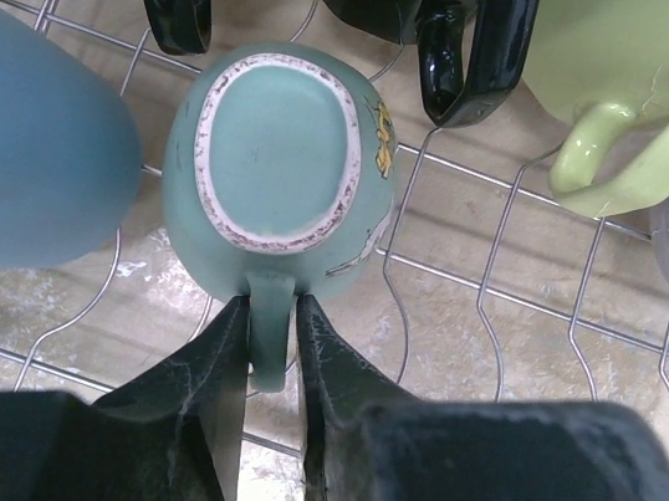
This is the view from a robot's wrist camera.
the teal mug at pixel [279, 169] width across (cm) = 6.7
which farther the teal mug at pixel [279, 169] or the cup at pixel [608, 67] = cup
